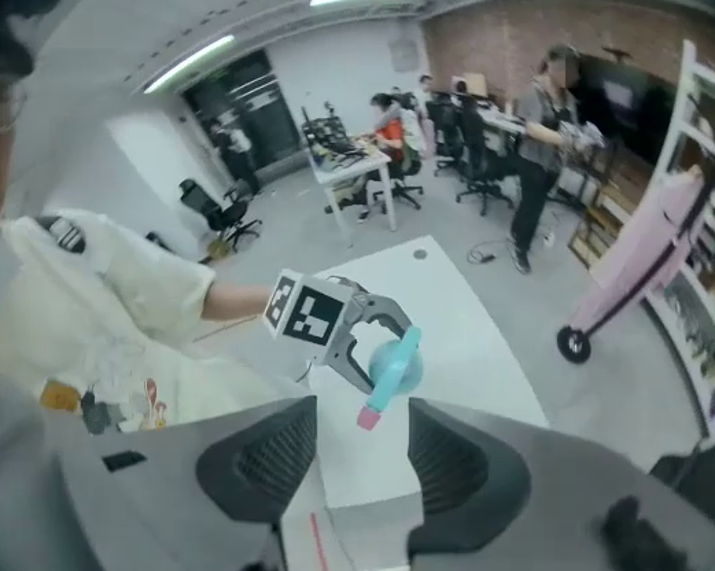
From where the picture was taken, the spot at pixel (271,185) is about 442.1 centimeters away.
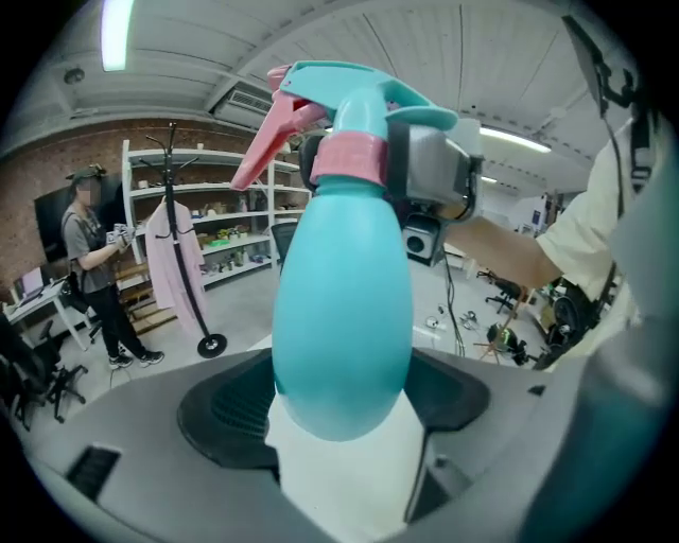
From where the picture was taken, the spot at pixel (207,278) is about 195.7 centimeters away.
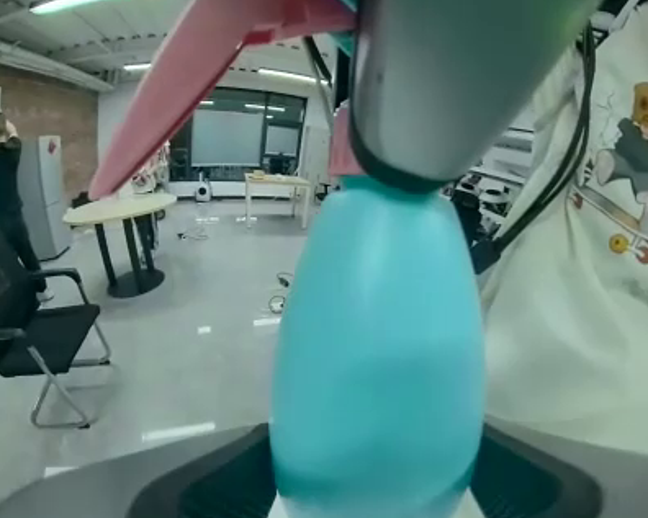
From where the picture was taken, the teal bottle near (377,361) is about 4.8 centimeters away.
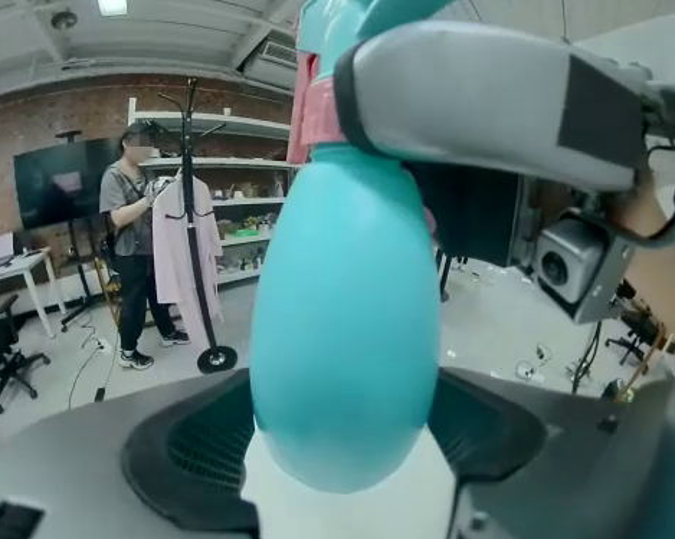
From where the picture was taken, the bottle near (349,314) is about 5.5 centimeters away.
